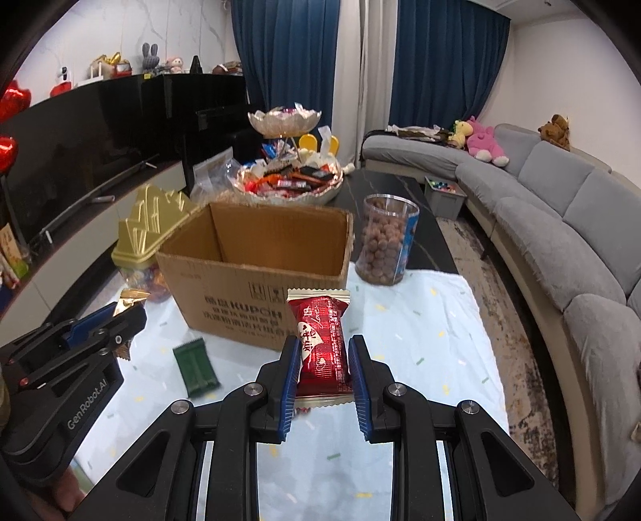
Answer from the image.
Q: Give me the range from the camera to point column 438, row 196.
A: 1493mm
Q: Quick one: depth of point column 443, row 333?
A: 357mm
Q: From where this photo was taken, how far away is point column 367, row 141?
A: 1740mm
